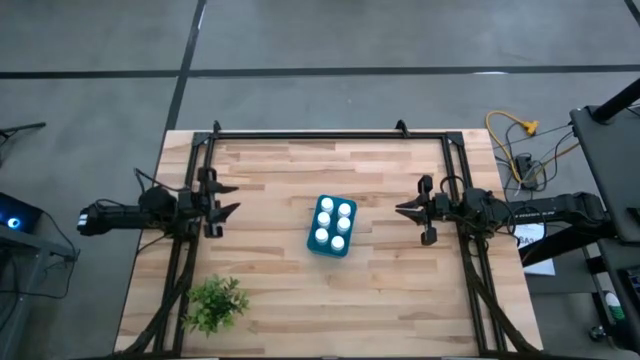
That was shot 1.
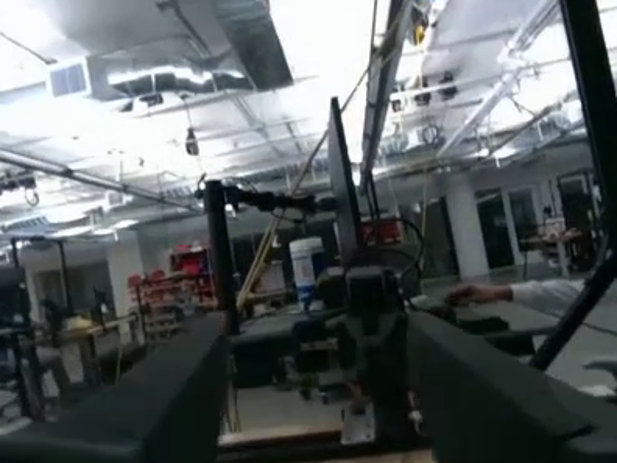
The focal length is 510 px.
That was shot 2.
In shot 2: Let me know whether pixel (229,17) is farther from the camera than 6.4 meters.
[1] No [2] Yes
[1]
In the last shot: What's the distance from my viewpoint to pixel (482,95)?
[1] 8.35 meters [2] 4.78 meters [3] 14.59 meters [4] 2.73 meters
[2]
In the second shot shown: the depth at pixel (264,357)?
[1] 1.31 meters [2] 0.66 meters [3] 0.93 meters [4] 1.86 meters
[1]
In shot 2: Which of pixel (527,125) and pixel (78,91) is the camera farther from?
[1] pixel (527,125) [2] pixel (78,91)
[1]
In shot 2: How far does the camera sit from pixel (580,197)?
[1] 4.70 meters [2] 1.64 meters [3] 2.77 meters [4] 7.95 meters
[1]
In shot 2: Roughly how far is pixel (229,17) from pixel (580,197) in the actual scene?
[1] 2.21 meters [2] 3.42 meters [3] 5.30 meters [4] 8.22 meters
[2]
